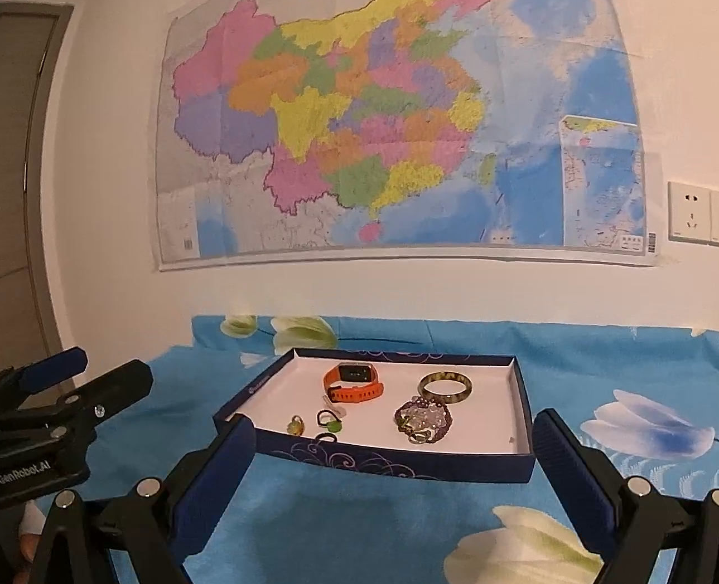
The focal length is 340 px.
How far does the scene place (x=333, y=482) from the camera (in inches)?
9.81

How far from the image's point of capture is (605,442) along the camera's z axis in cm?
23.2

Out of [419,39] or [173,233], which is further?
[173,233]

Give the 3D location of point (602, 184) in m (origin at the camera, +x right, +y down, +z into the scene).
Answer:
(0.327, -0.159, 0.368)

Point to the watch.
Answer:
(353, 383)

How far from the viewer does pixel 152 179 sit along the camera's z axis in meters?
0.642

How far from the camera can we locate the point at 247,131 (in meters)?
0.534

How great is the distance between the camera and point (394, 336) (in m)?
0.497

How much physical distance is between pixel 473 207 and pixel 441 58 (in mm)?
233

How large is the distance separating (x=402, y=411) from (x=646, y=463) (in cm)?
24.7

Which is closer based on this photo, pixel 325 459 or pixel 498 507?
pixel 498 507

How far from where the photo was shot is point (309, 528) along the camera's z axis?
20.2 centimetres

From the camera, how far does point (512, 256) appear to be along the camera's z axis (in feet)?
1.436

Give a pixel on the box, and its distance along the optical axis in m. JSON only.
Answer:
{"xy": [521, 426], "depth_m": 0.279}

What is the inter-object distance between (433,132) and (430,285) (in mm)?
222

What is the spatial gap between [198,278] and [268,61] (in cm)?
43.6

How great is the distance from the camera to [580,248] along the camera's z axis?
400mm

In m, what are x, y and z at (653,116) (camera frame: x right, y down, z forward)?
(0.413, -0.273, 0.309)

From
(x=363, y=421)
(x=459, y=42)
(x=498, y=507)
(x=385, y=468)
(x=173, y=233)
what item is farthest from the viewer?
(x=173, y=233)
